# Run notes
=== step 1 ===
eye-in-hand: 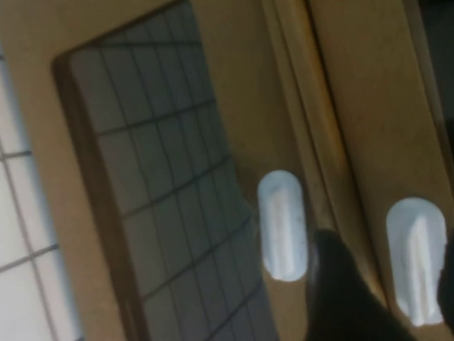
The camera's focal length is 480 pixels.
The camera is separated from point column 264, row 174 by 17.7 centimeters.
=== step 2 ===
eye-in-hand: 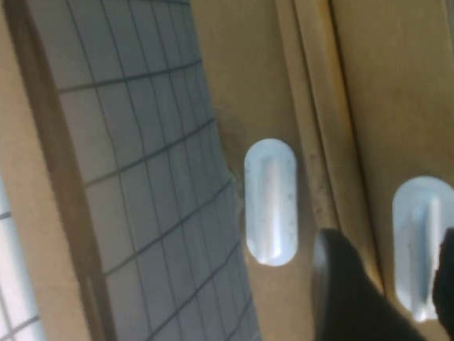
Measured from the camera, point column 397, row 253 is 13.9 centimeters away.
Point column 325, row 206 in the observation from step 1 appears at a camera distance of 16.4 centimeters.
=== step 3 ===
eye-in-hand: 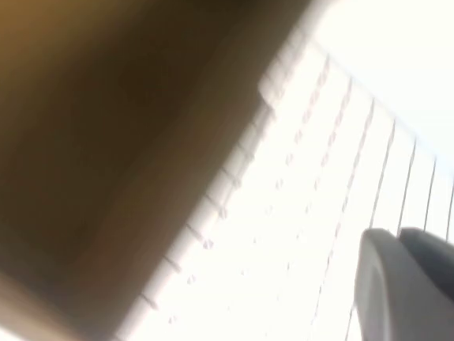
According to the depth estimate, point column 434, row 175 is 71.2 centimeters from the camera.
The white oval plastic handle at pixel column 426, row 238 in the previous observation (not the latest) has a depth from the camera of 13.2 centimeters.
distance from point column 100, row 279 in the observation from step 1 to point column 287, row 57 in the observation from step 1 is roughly 13.8 centimeters
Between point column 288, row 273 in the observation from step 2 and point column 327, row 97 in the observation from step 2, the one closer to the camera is point column 327, row 97 in the observation from step 2.
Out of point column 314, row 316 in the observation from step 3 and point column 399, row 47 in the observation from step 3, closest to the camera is point column 314, row 316 in the observation from step 3.
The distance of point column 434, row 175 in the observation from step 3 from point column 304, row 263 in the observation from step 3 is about 31.7 centimeters.
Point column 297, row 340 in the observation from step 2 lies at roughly 16.3 centimeters from the camera.
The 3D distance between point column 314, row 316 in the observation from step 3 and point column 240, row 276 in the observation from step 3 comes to 9.6 centimeters.
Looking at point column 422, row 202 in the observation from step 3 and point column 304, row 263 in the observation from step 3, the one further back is point column 422, row 202 in the observation from step 3.
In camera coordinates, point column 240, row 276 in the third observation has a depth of 45.3 centimeters.
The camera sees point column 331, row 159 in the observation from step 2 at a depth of 14.1 centimeters.
